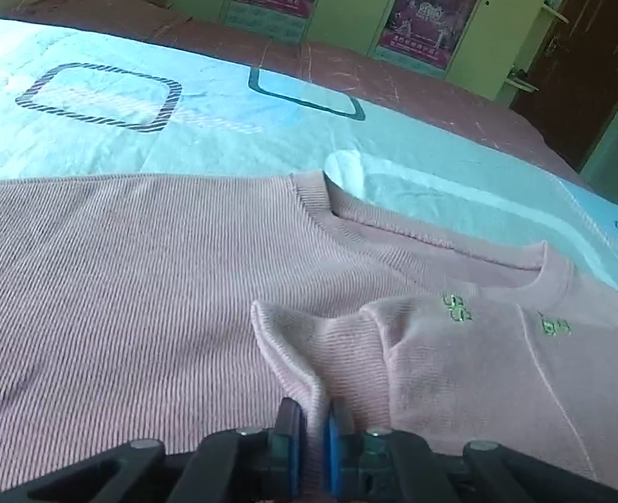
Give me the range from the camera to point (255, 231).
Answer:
Close to 22.9 cm.
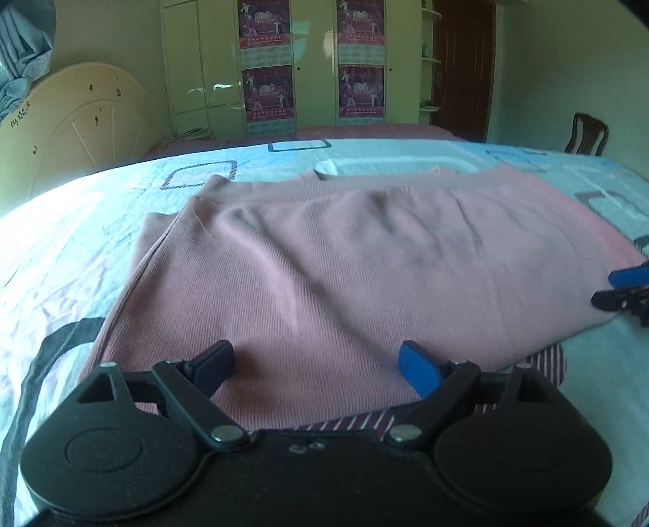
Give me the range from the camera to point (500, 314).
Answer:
Close to 16.7 cm.
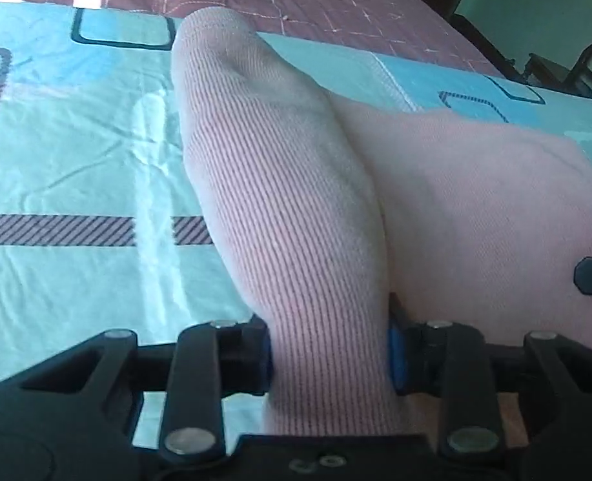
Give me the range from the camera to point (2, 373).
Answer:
Close to 19.8 cm.
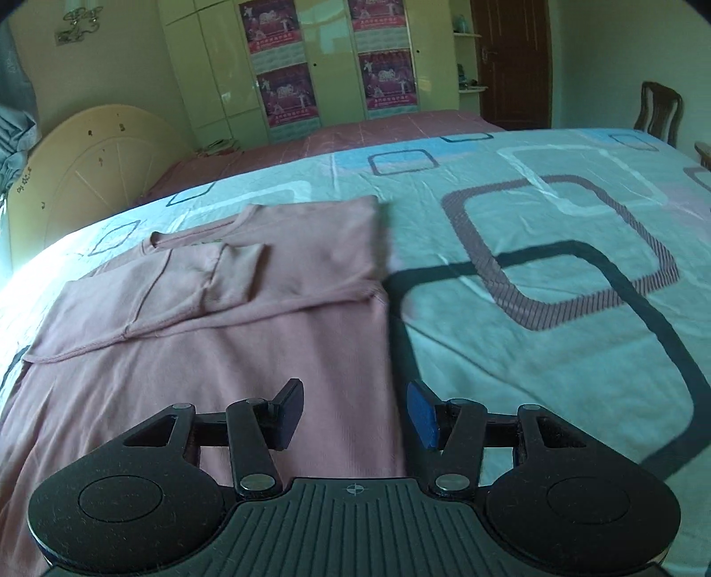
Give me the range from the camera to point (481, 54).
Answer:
Close to 217.0 cm.
